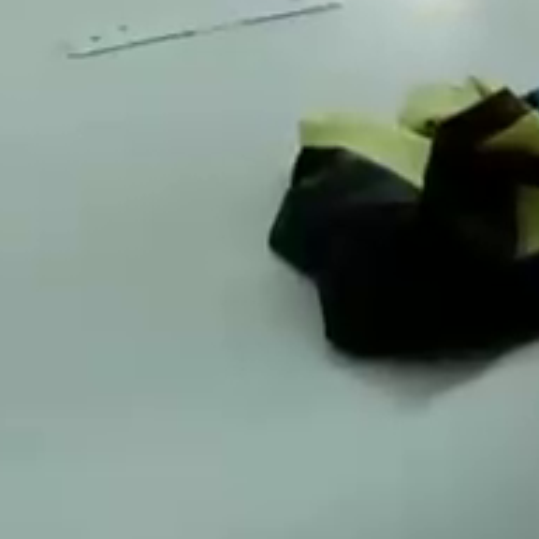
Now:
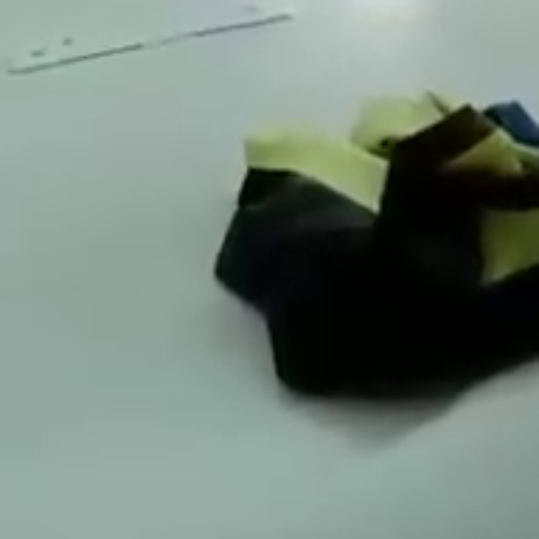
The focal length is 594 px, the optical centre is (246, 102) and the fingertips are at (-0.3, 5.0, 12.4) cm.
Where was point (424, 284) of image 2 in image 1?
[464, 256]
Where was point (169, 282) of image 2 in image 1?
[220, 259]
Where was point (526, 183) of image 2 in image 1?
out of view
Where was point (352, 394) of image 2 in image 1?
[397, 357]
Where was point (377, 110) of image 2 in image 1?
[423, 94]
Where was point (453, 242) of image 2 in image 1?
[490, 217]
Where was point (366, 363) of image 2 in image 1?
[408, 331]
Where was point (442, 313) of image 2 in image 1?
[479, 283]
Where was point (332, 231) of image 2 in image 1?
[381, 205]
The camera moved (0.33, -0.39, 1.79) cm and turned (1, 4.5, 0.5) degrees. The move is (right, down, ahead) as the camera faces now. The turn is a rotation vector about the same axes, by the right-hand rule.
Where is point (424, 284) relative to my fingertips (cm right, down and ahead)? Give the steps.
In image 1: (464, 256)
Lens distortion: noticeable, but triangulation still works here
With the camera's turn undone = (464, 256) rotated by (-1, -4.5, -0.5) degrees = (415, 261)
Disparity in y = 261 - 284 = -23 px
Pixels from centre = 261 - 102 = 159 px
Depth = (focal length * move down - pixels from centre * move ahead) / disparity = (594 * (-0.39) - 159 * 1.79) / (-23) = (-231.66 - 284.61) / (-23) = -516.27 / (-23) = 22.4 cm
Right of the camera ~ 7.2 cm
Down from the camera ~ 7.4 cm
From the fingertips = (right, down, depth) - fingertips = (7.2, 7.4, 22.4) - (-0.3, 5.0, 12.4) = (7.5, 2.4, 10.0) cm
Between the fingers? no
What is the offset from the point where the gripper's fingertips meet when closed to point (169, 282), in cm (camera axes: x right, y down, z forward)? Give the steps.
In image 1: (220, 259)
Lens distortion: too large to triangulate
Depth by eye ~ 29.5 cm
Right of the camera ~ -4.0 cm
Down from the camera ~ 9.2 cm
From the fingertips = (right, down, depth) - fingertips = (-4.0, 9.2, 29.5) - (-0.3, 5.0, 12.4) = (-3.7, 4.2, 17.1) cm
Between the fingers? no
